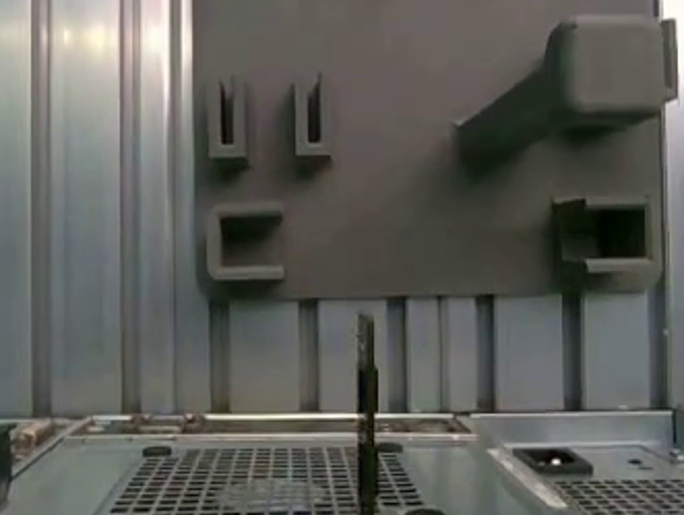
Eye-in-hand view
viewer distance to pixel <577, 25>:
0.227 m
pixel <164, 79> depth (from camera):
0.359 m
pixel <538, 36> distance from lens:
0.366 m
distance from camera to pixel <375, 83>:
0.361 m
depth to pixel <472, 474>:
0.264 m
